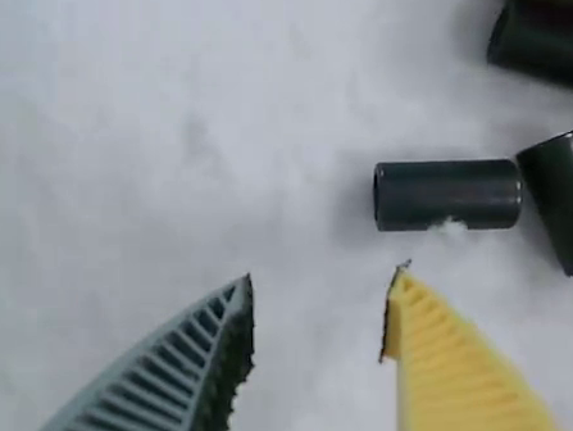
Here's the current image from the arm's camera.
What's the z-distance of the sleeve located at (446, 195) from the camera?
14cm.
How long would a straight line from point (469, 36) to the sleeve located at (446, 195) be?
5cm.
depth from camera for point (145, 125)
16cm.
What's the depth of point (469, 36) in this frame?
16cm.
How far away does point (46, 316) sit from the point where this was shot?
16cm.
